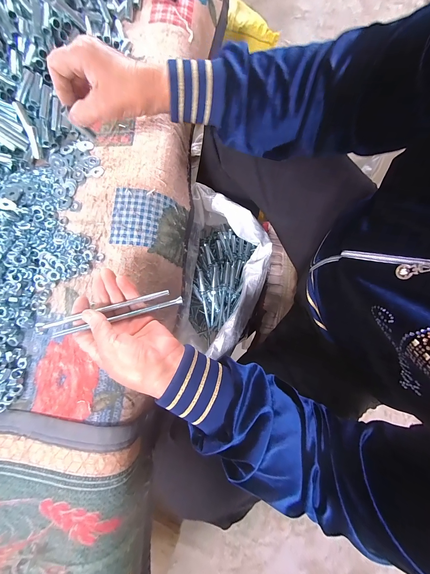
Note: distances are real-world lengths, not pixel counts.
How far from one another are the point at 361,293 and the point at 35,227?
41.9 cm

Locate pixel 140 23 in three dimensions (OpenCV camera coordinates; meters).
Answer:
(-0.126, -0.448, 0.391)

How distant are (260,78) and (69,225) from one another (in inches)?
12.28

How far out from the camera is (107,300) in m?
0.268

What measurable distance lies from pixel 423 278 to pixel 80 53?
384 mm

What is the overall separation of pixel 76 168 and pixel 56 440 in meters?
0.370

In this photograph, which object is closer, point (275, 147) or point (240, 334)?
point (275, 147)

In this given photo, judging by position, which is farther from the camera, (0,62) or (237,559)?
(237,559)

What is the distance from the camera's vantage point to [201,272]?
47.6 cm

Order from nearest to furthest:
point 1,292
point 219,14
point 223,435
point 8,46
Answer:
point 223,435 < point 1,292 < point 8,46 < point 219,14

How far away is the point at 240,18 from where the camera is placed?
89.0 centimetres

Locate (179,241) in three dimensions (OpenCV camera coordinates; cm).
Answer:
(-5.8, -7.3, 37.0)

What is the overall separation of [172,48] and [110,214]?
30.3 centimetres

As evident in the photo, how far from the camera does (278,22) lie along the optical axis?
1133 millimetres

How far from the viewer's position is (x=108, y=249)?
32.4 centimetres

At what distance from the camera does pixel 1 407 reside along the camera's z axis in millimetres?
289

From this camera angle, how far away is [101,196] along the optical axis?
0.337 meters

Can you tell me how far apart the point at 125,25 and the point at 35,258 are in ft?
1.386

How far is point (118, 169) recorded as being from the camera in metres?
0.345

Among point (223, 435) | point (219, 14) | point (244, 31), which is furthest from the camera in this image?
point (244, 31)

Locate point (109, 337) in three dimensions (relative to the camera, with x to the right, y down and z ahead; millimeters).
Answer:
(-106, 51, 230)

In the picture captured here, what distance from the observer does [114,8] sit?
38.6 cm

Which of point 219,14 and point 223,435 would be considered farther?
point 219,14
